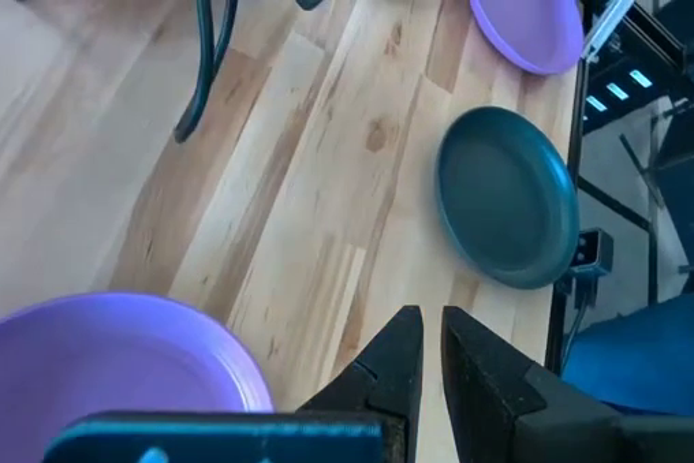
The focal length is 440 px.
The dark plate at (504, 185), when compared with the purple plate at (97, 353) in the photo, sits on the right.
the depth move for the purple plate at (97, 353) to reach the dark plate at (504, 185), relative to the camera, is farther
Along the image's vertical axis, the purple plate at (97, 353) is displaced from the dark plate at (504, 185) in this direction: down.
